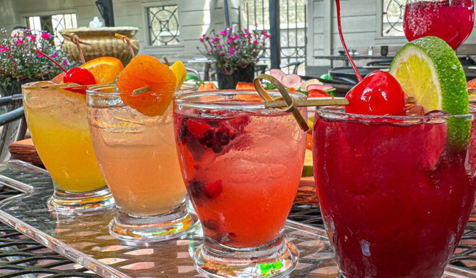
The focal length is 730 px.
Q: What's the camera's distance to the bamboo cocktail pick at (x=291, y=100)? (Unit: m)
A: Looks like 0.357 m.
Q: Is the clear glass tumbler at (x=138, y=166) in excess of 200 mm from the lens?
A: Yep.
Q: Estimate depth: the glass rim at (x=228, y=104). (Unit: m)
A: About 0.387 m from the camera.
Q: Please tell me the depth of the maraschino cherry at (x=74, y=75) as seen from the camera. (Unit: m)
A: About 0.500 m from the camera.
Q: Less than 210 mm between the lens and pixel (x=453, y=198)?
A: Nope.
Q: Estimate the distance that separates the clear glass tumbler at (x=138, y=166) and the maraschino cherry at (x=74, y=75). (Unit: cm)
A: Around 8.5 cm.
